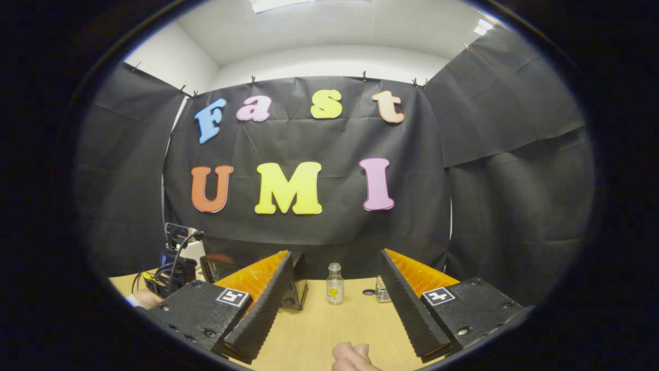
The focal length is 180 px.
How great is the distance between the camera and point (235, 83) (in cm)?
96.9

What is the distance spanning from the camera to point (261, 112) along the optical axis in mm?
948

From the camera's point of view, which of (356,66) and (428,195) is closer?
(428,195)

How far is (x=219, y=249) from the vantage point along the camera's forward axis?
0.768 m

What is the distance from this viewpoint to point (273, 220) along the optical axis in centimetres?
86.5

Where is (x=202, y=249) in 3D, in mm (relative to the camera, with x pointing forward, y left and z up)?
(718, 709, -401)

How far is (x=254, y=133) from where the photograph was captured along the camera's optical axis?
0.934 m

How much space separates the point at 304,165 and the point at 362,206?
390 millimetres

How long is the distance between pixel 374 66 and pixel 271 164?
1.183 m

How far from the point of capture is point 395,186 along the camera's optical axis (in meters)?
0.882

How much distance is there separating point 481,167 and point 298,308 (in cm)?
101.0

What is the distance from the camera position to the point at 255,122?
0.944 meters

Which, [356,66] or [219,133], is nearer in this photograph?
[219,133]

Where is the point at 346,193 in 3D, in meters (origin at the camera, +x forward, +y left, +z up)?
(0.886, -0.087, -0.047)

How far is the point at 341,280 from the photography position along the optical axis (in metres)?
0.508

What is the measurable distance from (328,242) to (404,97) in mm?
1127

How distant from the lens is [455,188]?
2.583 feet

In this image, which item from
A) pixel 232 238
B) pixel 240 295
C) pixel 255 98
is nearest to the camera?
pixel 240 295

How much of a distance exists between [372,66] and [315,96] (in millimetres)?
628

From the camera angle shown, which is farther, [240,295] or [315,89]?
[315,89]

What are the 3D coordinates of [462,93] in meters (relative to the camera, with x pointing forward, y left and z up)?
(0.626, -0.737, 0.581)

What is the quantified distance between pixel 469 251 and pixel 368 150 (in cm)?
84.4

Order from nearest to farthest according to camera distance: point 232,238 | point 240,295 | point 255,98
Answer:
point 240,295, point 232,238, point 255,98
